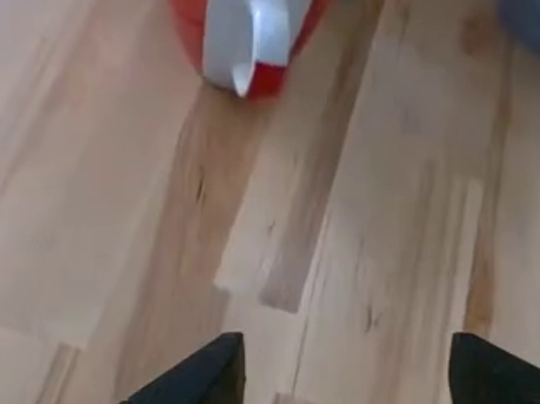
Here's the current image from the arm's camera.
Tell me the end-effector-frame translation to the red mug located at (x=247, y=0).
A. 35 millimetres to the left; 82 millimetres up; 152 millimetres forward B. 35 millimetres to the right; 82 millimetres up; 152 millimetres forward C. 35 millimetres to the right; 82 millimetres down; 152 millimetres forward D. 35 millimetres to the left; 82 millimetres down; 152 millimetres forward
A. 35 millimetres to the left; 82 millimetres up; 152 millimetres forward
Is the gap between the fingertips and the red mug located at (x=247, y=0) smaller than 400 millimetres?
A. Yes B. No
A. Yes
